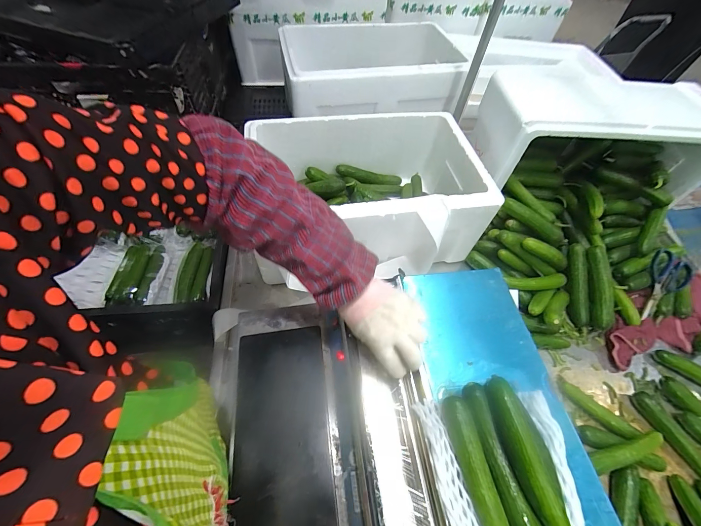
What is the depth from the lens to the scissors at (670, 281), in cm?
62.9
